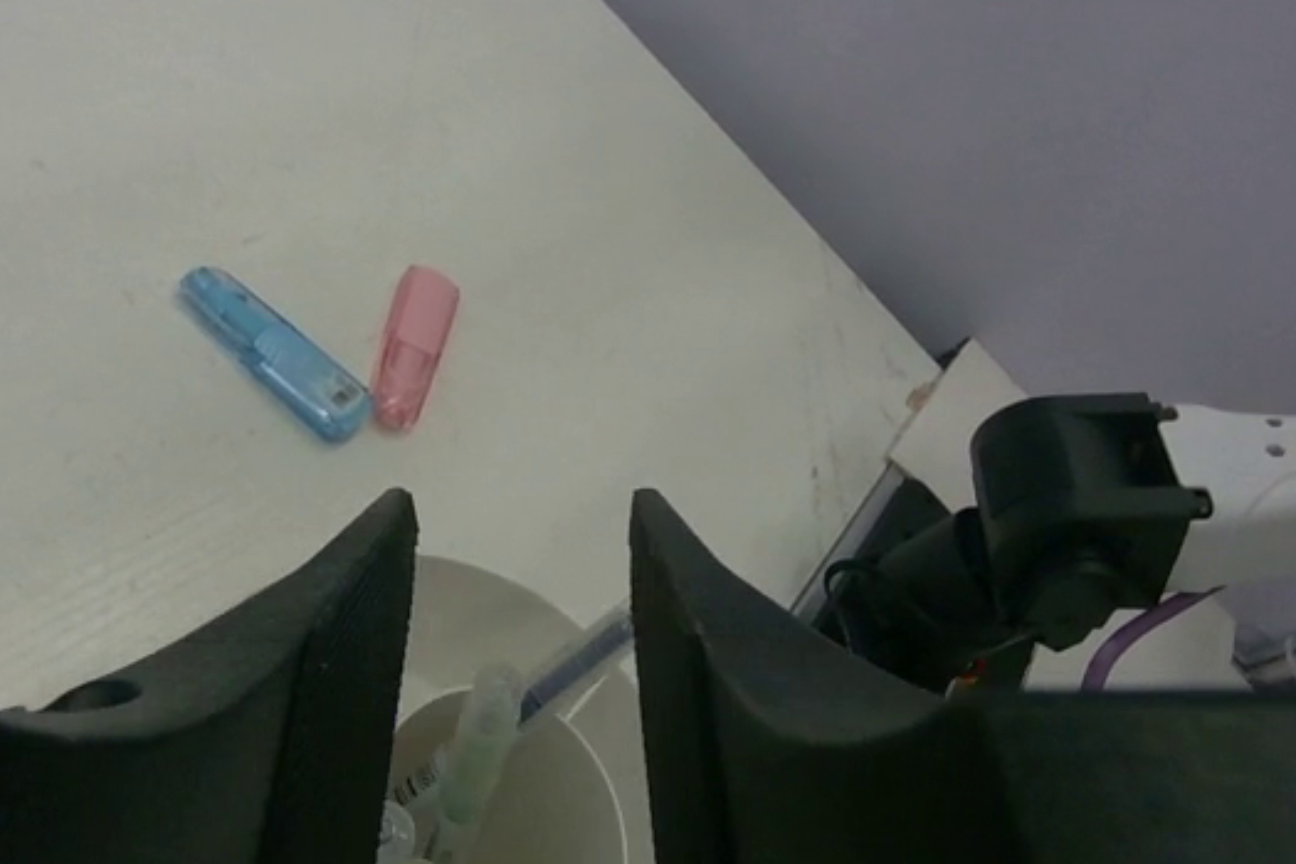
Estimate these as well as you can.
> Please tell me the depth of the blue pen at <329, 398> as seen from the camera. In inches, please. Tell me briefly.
The z-distance from the camera to the blue pen at <329, 398> is 14.2 inches.
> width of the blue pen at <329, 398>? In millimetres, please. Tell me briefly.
For the blue pen at <329, 398>, the width is 24 millimetres.
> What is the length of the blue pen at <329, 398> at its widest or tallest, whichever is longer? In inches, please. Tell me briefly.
The true length of the blue pen at <329, 398>, not its pixel size, is 3.4 inches.
